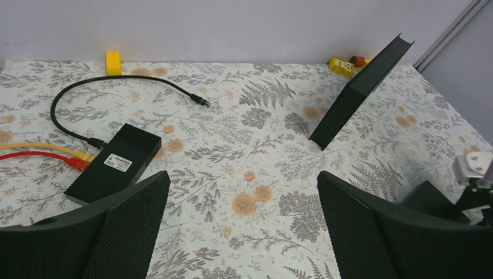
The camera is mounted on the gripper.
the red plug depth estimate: 0.37 metres.
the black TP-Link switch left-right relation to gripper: Left.
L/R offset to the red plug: Left: 0.25 metres.
